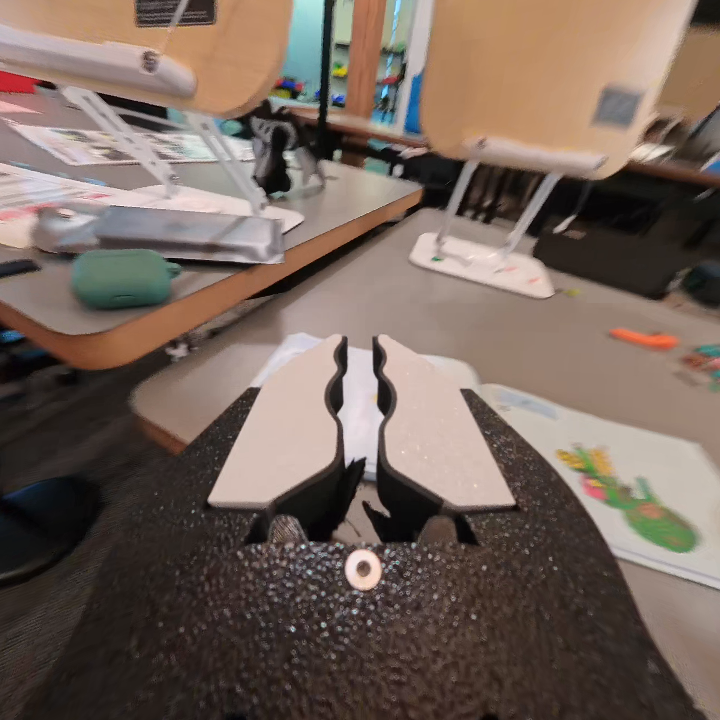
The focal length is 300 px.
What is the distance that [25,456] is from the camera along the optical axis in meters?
0.861

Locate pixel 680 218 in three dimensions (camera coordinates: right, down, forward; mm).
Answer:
(1774, -786, 1672)

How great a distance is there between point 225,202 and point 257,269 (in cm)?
17.9

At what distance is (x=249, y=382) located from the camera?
0.824 ft

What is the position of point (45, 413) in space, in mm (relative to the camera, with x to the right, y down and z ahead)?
(-1010, 173, 969)

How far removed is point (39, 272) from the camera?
238 millimetres

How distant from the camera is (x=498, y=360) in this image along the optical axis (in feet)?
1.066

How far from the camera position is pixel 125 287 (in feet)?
0.685

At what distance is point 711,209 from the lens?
1283mm

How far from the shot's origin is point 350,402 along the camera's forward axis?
24.8cm

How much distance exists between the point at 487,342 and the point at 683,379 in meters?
0.231

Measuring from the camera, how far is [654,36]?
381mm

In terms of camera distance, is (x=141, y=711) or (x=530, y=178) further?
(x=530, y=178)

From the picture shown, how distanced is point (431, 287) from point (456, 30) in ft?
0.913

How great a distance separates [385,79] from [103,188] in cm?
462.9

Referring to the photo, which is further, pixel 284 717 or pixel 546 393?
pixel 546 393

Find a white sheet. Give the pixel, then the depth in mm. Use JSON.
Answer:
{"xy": [360, 393], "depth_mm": 258}

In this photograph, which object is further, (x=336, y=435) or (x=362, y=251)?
(x=362, y=251)
